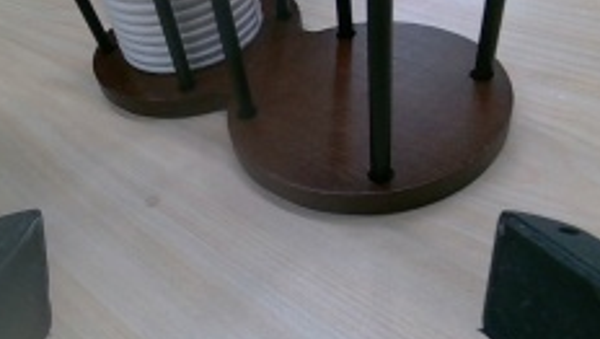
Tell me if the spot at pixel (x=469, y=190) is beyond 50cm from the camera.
no
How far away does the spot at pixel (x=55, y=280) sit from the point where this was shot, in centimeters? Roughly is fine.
19
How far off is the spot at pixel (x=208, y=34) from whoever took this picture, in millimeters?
248
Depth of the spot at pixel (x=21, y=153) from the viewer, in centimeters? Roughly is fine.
25
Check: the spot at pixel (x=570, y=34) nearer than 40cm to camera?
yes
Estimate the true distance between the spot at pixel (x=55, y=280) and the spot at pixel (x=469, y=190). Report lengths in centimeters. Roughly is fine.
15
